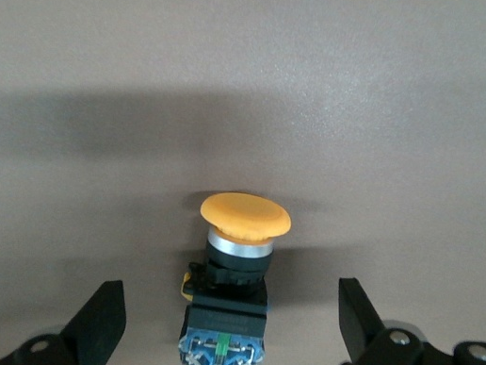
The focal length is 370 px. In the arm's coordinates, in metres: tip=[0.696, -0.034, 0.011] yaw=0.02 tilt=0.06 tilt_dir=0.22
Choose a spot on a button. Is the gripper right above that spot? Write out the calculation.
Button: at (232, 279)
Where the gripper would land: (231, 286)
Error right in the picture ≈ 0.000 m
Error up in the picture ≈ 0.007 m
Picture right, in the arm's axes = (cos(yaw), sin(yaw)) = (cos(0.02), sin(0.02)) = (1.000, 0.020)
Picture up, in the arm's axes = (-sin(yaw), cos(yaw)) = (-0.020, 1.000)
Move = error right * picture right + error up * picture up = 0.000 * (1.000, 0.020) + 0.007 * (-0.020, 1.000) = (0.000, 0.007) m
New position = tip + move = (0.696, -0.034) + (0.000, 0.007) = (0.696, -0.027) m
Distance to move = sqrt(0.000^2 + 0.007^2) = 0.007 m
Lined up (within 0.02 m)? 0.007 < 0.02, so yes
